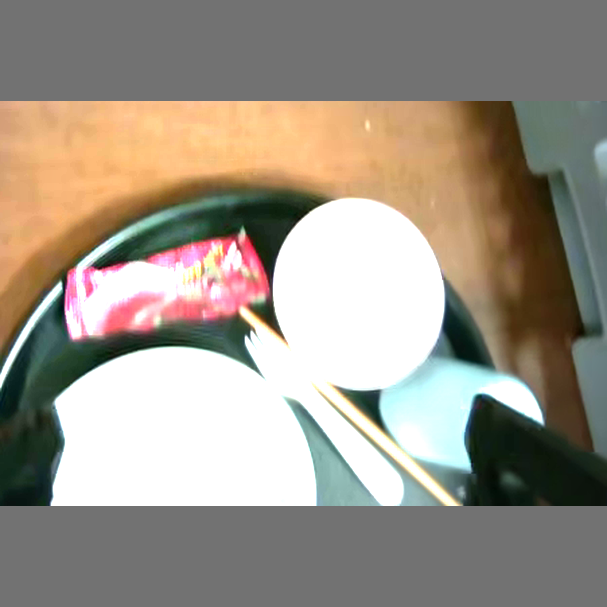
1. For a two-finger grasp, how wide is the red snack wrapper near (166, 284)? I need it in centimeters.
4.8
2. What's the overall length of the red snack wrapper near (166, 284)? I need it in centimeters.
13.0
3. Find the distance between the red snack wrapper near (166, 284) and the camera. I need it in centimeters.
29.1
